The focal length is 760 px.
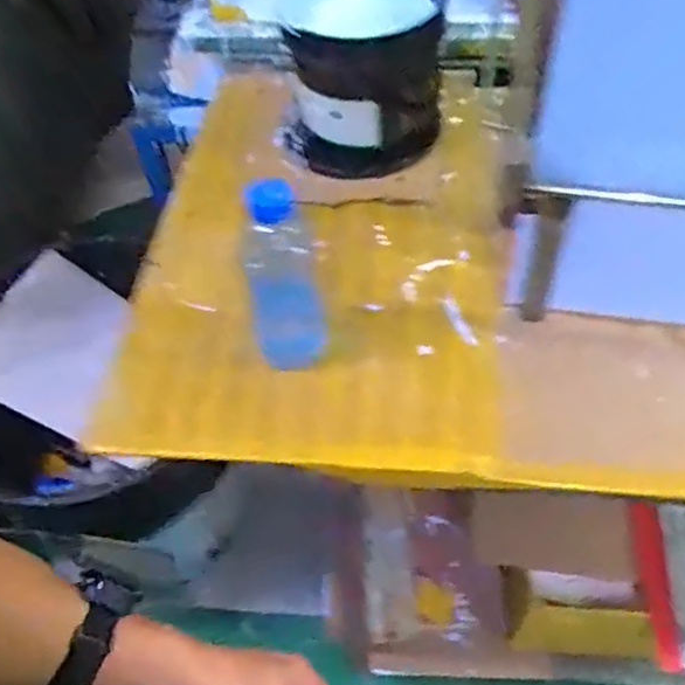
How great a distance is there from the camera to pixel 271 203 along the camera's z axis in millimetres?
677

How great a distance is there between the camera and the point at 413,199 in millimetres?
982

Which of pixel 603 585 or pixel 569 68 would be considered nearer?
pixel 569 68

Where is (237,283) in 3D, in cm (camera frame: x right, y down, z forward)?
(-12.0, -6.8, 86.9)

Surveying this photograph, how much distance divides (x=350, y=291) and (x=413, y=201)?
152mm

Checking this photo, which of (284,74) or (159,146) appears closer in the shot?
(284,74)

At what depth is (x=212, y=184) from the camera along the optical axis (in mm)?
1411

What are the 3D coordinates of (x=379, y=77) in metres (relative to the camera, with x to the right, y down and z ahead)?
(0.050, -0.358, 1.026)

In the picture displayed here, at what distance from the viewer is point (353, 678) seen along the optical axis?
55.70 inches

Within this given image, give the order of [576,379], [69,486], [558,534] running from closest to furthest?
[576,379] < [558,534] < [69,486]

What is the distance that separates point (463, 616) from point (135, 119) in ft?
4.172

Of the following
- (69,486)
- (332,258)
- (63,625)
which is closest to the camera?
(63,625)

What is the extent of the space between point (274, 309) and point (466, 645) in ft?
2.680

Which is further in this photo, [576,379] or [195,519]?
[195,519]

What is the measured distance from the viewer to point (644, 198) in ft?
2.184

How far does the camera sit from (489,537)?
1.150 metres

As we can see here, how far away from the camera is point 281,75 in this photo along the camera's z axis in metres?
1.196

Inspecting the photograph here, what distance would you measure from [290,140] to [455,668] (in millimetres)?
908

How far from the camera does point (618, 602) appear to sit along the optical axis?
1.161 meters

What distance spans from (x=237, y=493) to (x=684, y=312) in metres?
0.846

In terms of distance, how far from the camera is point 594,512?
1.114m

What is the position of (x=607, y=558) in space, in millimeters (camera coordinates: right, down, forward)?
(398, 324, 1138)

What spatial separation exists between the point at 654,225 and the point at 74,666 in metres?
0.597
